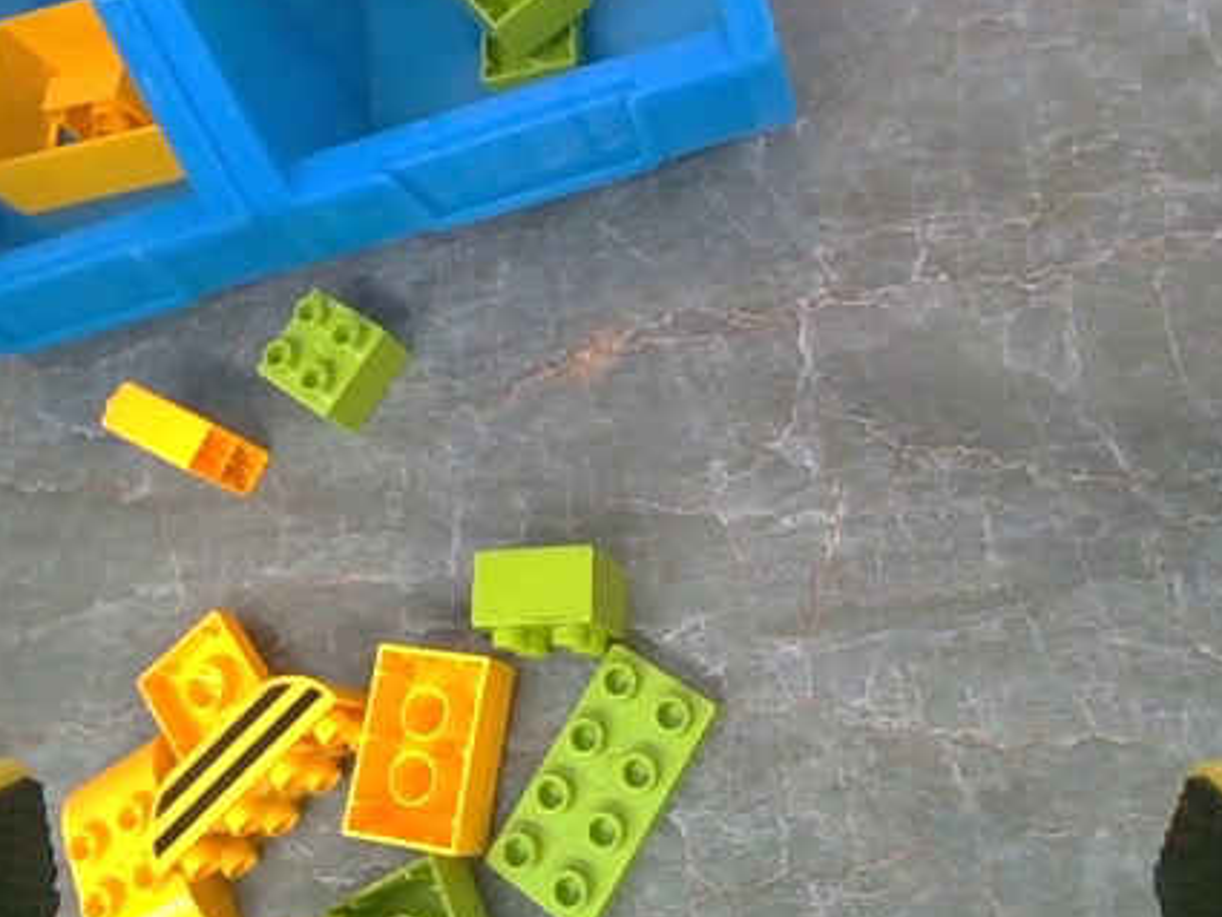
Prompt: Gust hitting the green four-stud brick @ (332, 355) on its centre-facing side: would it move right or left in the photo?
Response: left

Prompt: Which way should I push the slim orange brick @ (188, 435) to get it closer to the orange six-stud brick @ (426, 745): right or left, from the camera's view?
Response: right

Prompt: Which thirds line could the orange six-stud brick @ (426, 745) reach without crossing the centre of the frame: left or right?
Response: left

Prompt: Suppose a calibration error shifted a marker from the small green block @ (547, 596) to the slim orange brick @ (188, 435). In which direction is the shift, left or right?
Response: left

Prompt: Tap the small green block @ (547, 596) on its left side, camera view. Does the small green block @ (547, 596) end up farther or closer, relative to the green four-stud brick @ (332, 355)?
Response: farther

